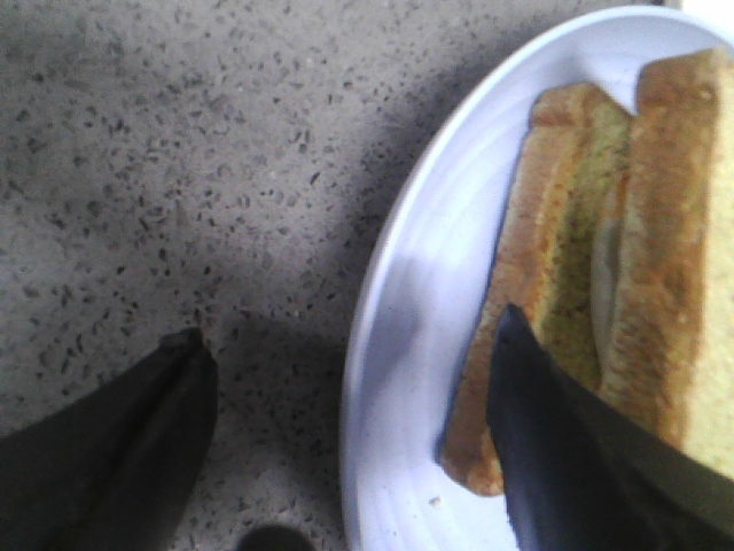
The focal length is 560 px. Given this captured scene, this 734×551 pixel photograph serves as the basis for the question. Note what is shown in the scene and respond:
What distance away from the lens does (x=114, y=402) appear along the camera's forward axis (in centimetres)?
8.1

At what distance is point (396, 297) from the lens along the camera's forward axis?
0.494 ft

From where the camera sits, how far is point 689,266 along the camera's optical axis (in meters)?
0.12

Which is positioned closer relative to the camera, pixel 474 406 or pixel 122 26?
pixel 122 26

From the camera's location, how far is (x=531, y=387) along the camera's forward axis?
96 millimetres

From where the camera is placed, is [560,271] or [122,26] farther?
[560,271]

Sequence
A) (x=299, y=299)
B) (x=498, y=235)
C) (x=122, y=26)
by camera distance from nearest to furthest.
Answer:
1. (x=122, y=26)
2. (x=299, y=299)
3. (x=498, y=235)

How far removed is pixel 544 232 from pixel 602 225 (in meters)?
0.02

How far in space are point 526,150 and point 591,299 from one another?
4.8 cm

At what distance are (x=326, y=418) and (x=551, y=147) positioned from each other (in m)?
0.10

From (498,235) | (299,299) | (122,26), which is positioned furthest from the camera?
(498,235)

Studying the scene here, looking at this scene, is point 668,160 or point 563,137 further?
point 563,137

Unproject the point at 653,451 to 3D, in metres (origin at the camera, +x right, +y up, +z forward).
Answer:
(0.037, -0.026, 0.074)

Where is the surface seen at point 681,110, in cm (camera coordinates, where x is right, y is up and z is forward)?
(7.3, 3.2, 13.1)

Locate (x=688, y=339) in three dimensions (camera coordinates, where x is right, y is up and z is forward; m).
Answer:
(0.068, -0.019, 0.121)

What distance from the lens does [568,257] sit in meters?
0.16

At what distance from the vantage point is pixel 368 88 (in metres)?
0.16

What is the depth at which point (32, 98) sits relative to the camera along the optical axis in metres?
0.12

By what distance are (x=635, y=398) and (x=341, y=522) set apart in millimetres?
86

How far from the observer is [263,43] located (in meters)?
0.15

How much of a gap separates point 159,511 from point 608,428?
6.8 cm

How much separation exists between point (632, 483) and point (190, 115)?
0.12 m

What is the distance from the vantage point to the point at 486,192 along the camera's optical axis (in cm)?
16.8
